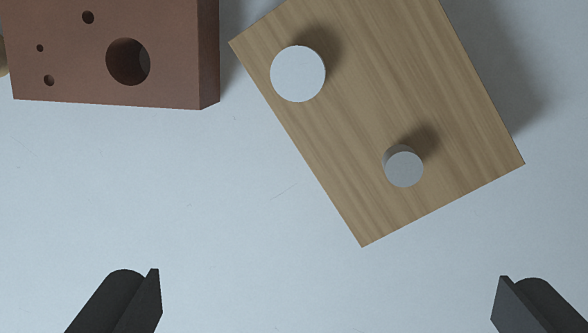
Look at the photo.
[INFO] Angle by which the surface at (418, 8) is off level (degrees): 0
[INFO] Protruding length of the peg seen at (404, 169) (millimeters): 18
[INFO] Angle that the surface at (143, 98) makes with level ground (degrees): 0
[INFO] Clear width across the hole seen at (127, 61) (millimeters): 29
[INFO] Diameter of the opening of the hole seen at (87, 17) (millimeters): 8
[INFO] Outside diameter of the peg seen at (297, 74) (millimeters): 31
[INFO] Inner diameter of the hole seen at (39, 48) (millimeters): 5
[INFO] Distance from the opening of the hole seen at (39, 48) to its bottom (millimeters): 3
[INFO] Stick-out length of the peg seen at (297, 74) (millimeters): 16
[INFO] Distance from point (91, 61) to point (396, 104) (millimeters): 189
